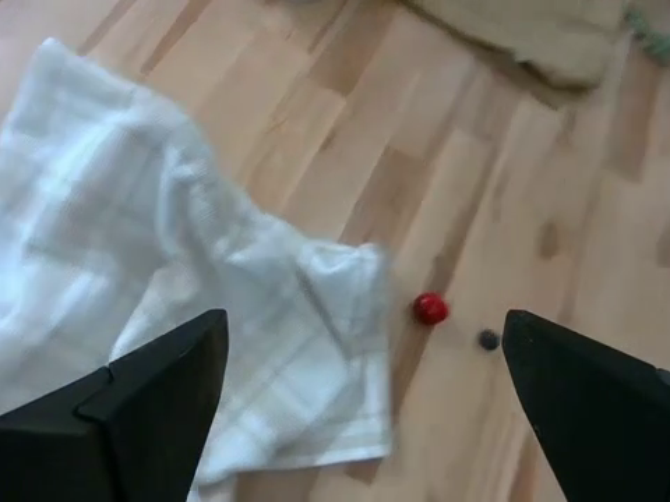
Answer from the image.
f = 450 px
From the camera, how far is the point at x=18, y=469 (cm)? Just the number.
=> 4.3
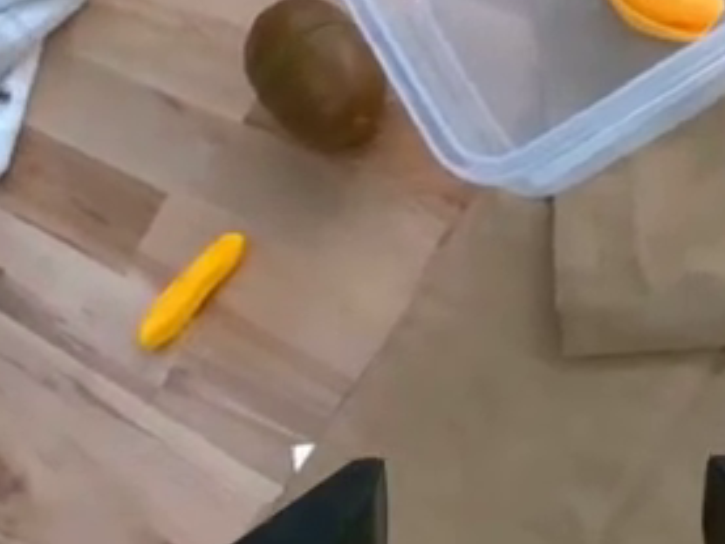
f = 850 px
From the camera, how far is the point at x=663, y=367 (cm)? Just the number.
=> 30.2
